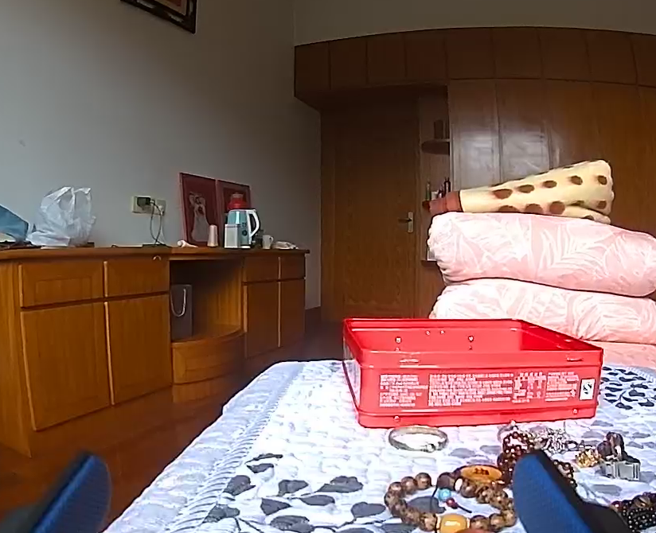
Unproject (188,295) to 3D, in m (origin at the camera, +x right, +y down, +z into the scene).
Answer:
(-0.649, 0.128, 2.218)

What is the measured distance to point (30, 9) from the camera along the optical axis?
1708mm

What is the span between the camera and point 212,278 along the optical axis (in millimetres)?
2611

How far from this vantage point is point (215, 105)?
3121 mm

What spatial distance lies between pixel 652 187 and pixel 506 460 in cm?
373.7

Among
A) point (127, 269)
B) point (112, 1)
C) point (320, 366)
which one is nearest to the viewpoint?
point (320, 366)

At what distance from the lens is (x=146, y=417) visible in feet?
6.002

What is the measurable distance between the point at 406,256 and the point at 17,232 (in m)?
3.280

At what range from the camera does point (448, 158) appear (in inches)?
154.66

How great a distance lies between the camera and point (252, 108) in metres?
3.558

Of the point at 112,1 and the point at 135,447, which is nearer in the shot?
the point at 135,447

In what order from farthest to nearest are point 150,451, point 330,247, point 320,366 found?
point 330,247 → point 150,451 → point 320,366

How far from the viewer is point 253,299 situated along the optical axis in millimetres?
2717

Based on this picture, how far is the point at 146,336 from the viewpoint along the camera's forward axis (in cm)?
189.6

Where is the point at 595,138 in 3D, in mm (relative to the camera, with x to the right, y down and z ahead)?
(2041, -1028, 3287)

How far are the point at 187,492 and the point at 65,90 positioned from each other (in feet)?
7.459

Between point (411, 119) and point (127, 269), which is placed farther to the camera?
point (411, 119)

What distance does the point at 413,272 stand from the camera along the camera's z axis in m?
4.261

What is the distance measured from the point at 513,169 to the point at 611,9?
5.673 feet

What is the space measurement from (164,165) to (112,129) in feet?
1.453

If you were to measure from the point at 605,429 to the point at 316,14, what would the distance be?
14.755ft

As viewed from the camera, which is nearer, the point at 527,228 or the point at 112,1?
the point at 527,228

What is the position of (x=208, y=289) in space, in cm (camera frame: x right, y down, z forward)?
(-64.6, 11.7, 261.2)
